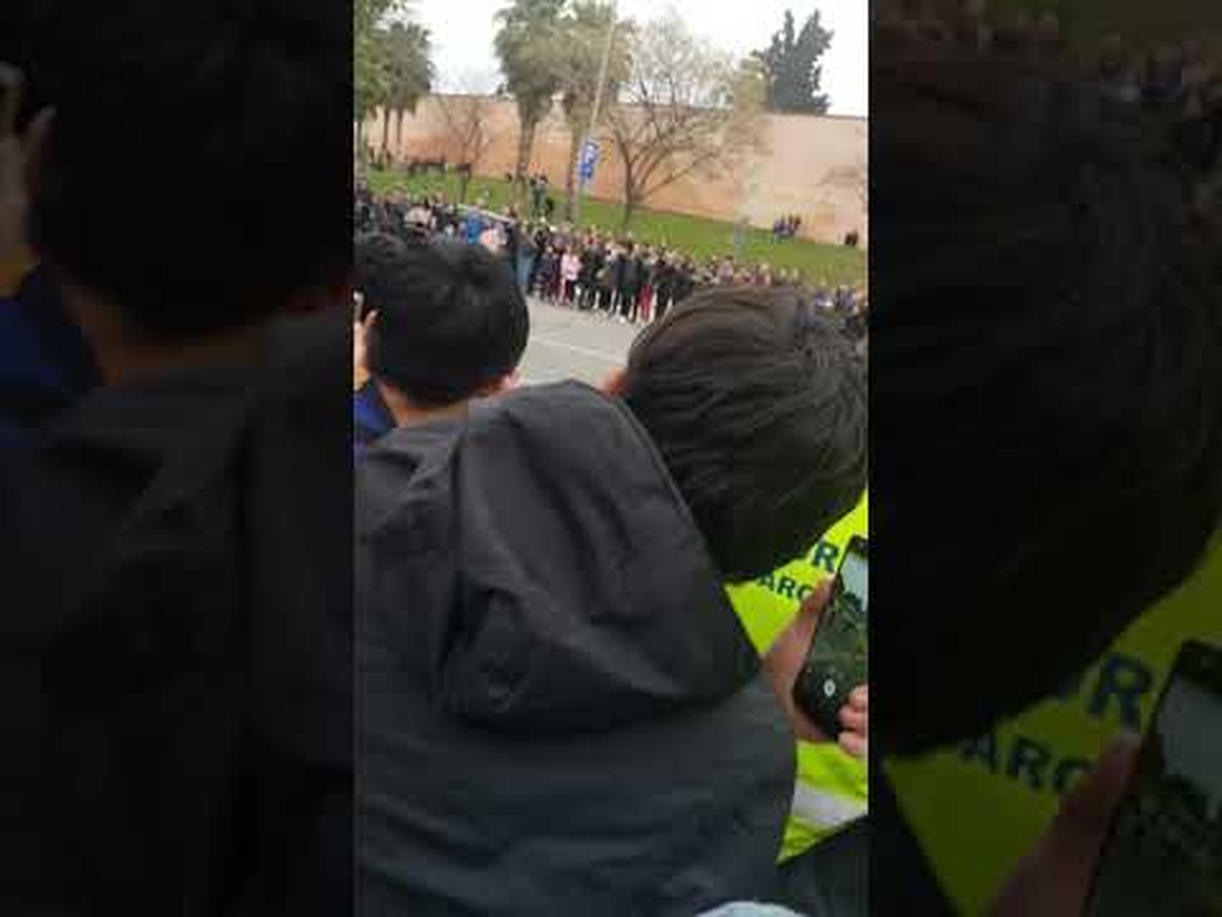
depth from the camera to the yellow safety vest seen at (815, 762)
approx. 203.3 cm
